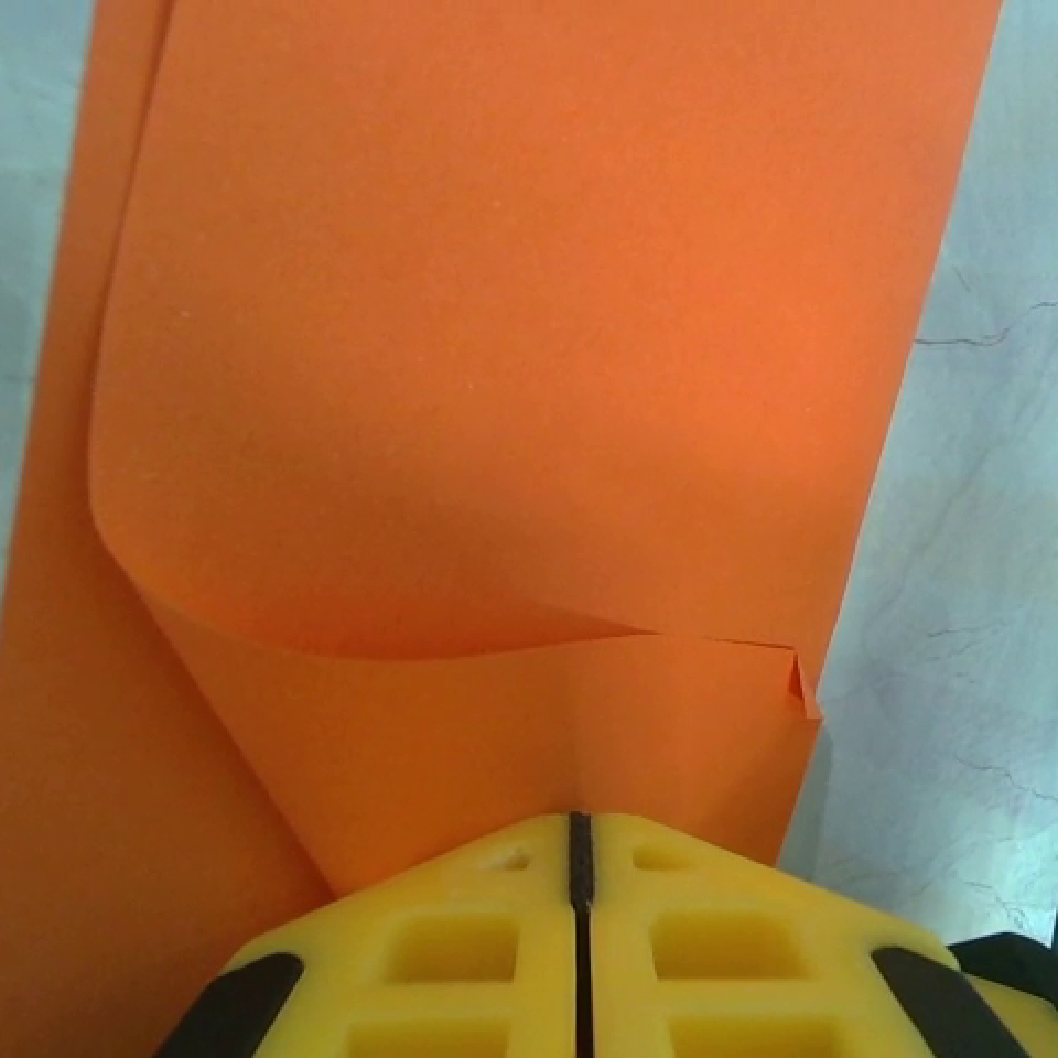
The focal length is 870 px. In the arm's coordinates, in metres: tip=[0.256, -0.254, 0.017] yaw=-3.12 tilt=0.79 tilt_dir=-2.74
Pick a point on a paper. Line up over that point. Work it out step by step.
Paper: at (521, 331)
Where the gripper would land: (565, 850)
Error right in the picture ≈ -0.006 m
Error up in the picture ≈ 0.055 m
Picture right, in the arm's axes = (cos(yaw), sin(yaw)) = (cos(-3.12), sin(-3.12)) = (-1.000, -0.022)
Picture up, in the arm's axes = (-sin(yaw), cos(yaw)) = (0.022, -1.000)
Move = error right * picture right + error up * picture up = -0.006 * (-1.000, -0.022) + 0.055 * (0.022, -1.000) = (0.007, -0.055) m
Target = tip + move = (0.256, -0.254) + (0.007, -0.055) = (0.263, -0.309) m
Length of the move = sqrt(0.007^2 + (-0.055)^2) = 0.055 m
Lined up already (within 0.02 m)? 0.055 >= 0.02, so no
